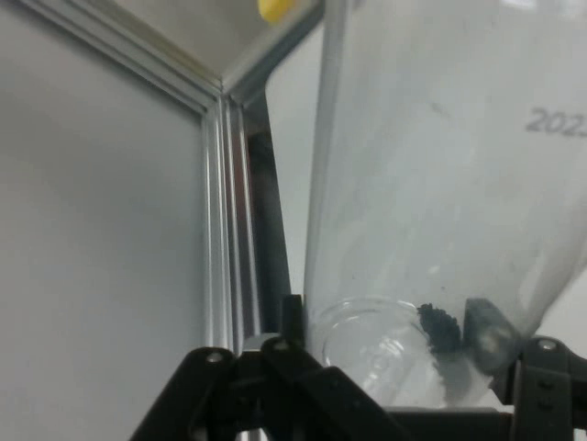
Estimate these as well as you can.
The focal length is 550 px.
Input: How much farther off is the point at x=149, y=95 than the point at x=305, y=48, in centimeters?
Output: Around 16.6 cm, I think.
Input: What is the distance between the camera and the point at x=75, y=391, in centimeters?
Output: Maybe 57.6 cm.
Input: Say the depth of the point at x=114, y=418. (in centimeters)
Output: 59.2 cm, roughly.
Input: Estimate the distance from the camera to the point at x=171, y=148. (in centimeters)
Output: It's about 91.4 cm away.
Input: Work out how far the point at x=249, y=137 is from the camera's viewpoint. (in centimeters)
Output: Its depth is about 101.9 cm.
